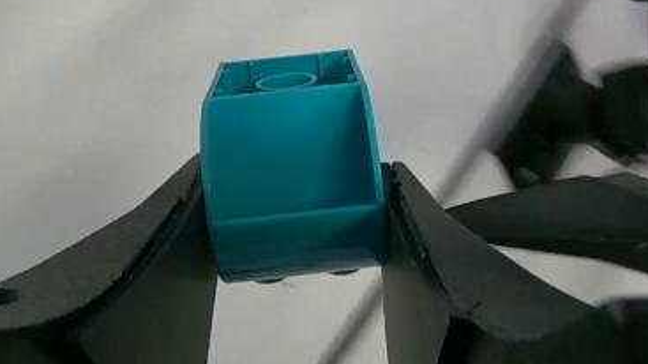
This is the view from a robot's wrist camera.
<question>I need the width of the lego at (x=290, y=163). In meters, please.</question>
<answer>About 0.033 meters</answer>
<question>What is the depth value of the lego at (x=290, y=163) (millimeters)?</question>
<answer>About 130 millimeters</answer>
